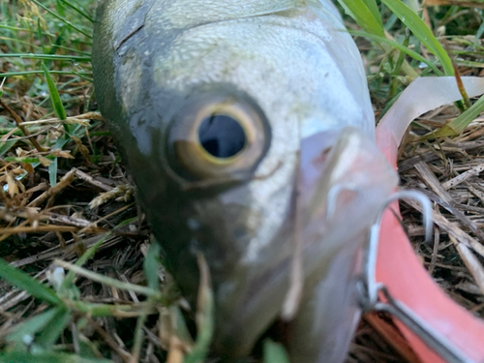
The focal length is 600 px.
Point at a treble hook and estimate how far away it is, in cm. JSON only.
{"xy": [376, 235], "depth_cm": 9.1}
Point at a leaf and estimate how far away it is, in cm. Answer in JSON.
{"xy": [398, 47], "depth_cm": 12.5}
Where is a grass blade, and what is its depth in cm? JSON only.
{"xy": [109, 280], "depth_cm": 9.5}
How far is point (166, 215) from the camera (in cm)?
9.4
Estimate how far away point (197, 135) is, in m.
0.090
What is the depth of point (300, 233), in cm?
8.5
